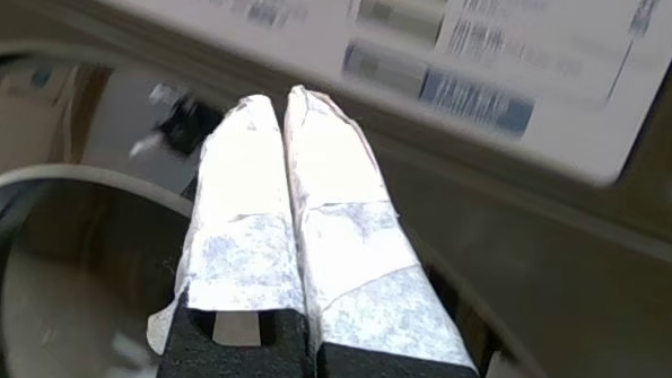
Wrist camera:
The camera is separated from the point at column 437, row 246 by 0.296 m.
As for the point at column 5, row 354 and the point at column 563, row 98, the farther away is the point at column 5, row 354.
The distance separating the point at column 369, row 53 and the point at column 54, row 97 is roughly 0.188 m.
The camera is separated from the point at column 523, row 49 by 0.241 m.
